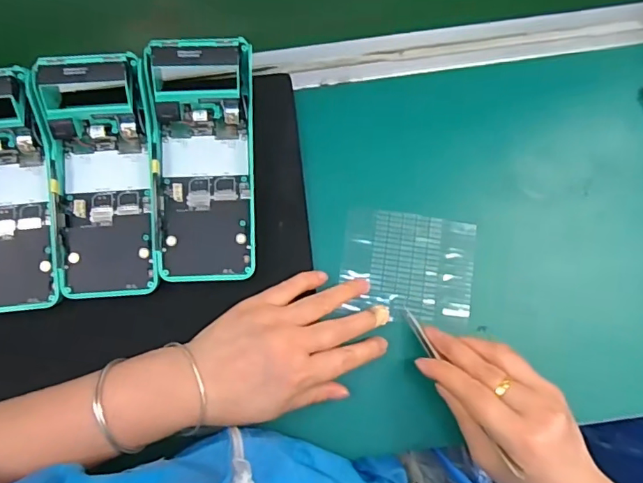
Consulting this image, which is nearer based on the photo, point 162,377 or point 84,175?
point 162,377

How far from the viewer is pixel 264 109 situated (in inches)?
16.26

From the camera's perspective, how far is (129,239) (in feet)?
1.197

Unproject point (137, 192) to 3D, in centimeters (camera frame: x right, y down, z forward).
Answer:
(-14.4, -3.9, 37.7)

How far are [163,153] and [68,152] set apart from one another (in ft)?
0.245

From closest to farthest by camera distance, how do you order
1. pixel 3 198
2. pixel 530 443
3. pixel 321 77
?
pixel 530 443
pixel 3 198
pixel 321 77

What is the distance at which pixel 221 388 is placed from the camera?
324mm

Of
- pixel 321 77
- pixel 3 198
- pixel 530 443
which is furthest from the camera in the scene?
pixel 321 77

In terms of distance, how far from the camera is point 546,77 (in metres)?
0.471

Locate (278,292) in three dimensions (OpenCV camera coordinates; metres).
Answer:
(-0.033, 0.038, 0.373)

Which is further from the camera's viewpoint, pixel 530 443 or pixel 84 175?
pixel 84 175

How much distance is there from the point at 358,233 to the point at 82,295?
0.731ft

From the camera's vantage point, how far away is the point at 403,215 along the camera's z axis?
1.405 ft

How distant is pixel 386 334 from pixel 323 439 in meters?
0.094

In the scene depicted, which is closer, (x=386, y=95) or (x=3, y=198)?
(x=3, y=198)

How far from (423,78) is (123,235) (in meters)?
0.290

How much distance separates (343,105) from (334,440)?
272mm

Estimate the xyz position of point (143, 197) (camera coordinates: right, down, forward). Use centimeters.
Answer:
(-13.9, -3.5, 37.7)

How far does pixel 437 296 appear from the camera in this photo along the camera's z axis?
0.419 m

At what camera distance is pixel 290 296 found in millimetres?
373

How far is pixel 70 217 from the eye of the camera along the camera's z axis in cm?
36.5

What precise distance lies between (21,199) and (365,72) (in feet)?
0.991

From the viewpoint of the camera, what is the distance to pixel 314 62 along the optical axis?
44.6 cm
